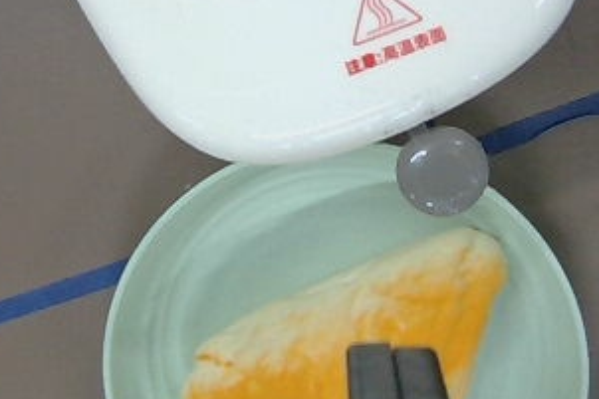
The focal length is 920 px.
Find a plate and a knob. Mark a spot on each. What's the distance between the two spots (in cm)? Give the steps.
Plate: at (151, 312), depth: about 38.9 cm
Knob: at (439, 171), depth: about 24.1 cm
Offset across the image: about 12.7 cm
Depth offset = 38.9 - 24.1 = 14.8 cm
Distance = sqrt(offset across the image^2 + depth offset^2) = sqrt(12.7^2 + 14.8^2) = 19.5 cm
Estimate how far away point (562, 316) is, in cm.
36.9
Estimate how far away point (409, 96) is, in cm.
22.2
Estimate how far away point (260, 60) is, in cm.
22.3
